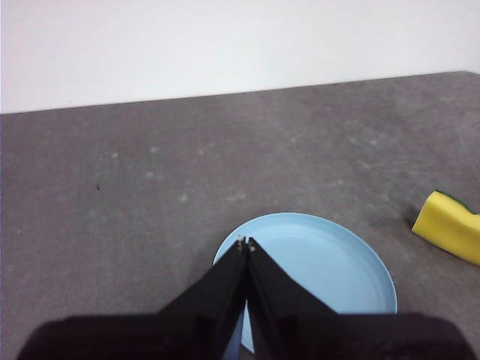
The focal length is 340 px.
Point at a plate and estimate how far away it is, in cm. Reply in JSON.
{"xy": [319, 271], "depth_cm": 41.7}
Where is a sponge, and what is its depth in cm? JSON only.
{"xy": [448, 235], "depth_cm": 44.6}
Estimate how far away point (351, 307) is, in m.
0.380
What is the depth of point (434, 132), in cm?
72.4
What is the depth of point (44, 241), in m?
0.429
